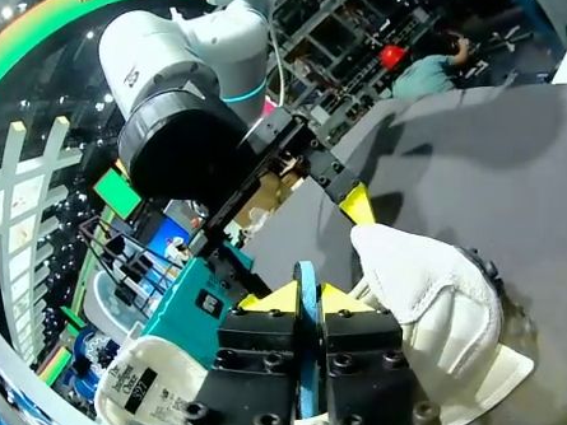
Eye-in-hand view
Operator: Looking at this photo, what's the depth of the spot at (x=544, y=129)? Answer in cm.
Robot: 15.4 cm
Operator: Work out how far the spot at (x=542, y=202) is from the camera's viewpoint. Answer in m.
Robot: 0.132 m
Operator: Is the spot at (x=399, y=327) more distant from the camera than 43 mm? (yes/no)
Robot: yes
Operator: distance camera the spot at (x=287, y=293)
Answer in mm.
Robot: 107 mm
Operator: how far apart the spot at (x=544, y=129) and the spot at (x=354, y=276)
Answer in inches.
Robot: 10.6 in
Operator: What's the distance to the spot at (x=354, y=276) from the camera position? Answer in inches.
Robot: 12.1 in
